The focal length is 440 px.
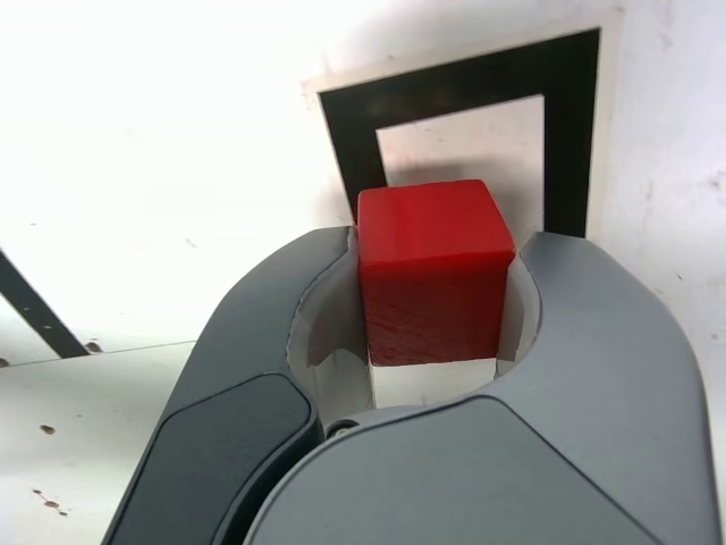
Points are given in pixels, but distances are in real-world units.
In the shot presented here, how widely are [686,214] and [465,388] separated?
139 millimetres

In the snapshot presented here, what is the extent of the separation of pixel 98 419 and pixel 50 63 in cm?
22.5

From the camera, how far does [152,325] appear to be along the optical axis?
23.5 cm

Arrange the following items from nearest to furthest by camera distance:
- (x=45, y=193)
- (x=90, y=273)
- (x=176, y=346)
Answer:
(x=45, y=193) → (x=90, y=273) → (x=176, y=346)

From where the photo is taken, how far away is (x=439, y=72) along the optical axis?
155mm

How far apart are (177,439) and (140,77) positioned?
0.144 metres

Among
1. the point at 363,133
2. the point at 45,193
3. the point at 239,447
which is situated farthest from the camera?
the point at 45,193

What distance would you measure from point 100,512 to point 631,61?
1.555 feet

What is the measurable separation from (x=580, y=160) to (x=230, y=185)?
0.461ft

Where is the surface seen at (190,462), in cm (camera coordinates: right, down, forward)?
(-2.5, 2.8, 6.4)

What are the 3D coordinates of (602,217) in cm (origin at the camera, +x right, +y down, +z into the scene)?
(10.3, -2.3, 18.5)

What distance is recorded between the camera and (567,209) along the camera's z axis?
184 mm

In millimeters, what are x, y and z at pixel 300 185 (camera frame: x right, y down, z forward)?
(-25, -36, 183)

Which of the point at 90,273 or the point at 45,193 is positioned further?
the point at 90,273

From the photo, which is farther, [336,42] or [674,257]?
[674,257]

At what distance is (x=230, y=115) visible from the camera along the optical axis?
16.7 centimetres

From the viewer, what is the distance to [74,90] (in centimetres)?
16.4

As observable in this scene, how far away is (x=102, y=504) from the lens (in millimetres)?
365

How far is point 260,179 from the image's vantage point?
0.599ft

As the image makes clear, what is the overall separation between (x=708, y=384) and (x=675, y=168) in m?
0.143

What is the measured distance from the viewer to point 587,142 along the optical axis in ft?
0.548

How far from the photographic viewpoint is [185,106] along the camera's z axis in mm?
166

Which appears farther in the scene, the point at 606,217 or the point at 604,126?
the point at 606,217
